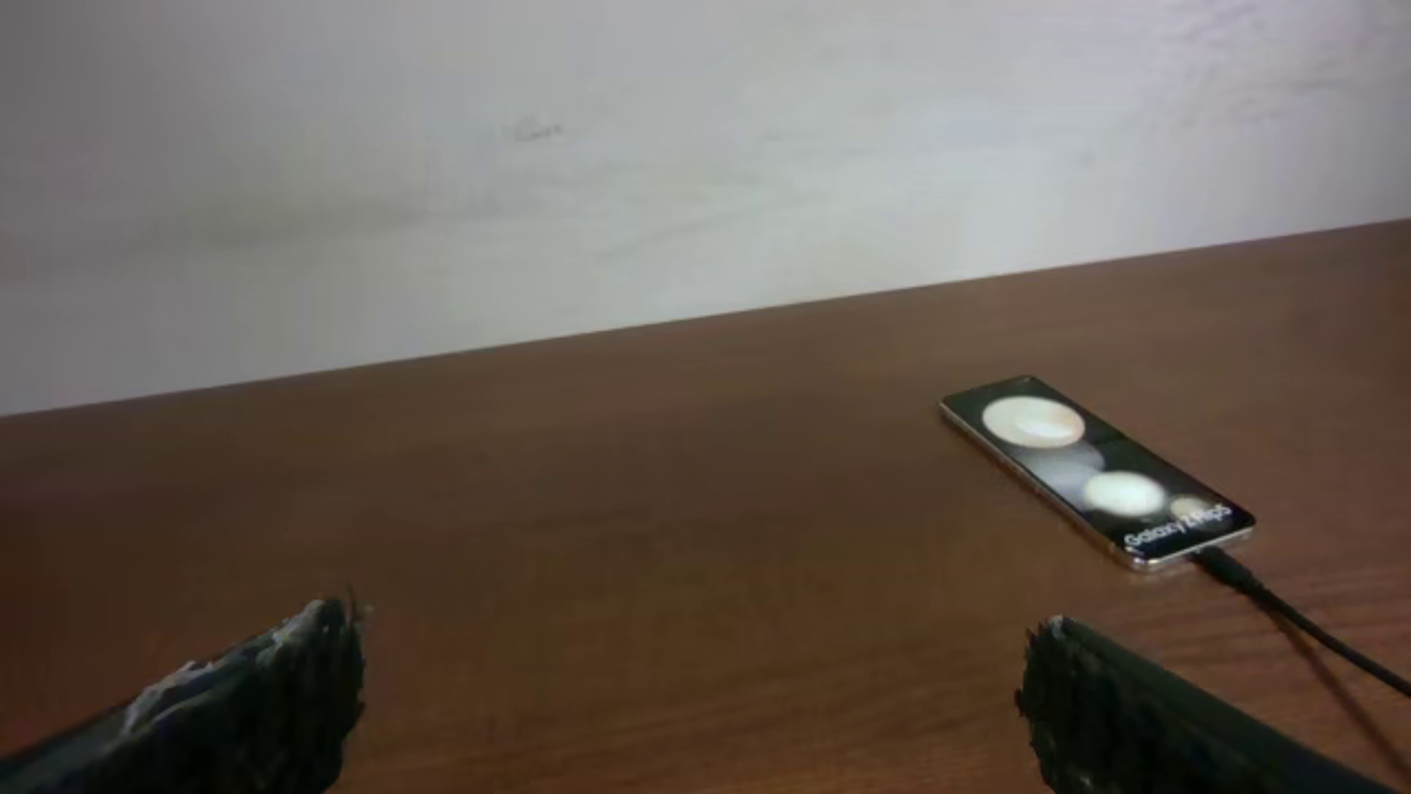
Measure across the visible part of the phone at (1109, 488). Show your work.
Physical size: about 16.8 cm
Opposite edges: (957, 392), (1201, 546)
Apparent size = sqrt((1201 - 957)^2 + (546 - 392)^2) = 289 px
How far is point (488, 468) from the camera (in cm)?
45.8
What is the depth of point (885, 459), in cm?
42.2
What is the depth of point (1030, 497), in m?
0.381
